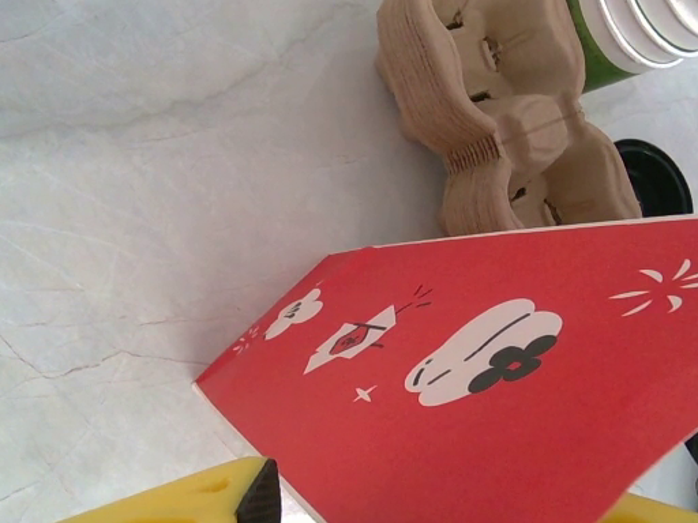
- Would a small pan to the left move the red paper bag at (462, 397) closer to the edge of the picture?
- yes
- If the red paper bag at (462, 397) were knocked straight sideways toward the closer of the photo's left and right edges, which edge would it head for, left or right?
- right
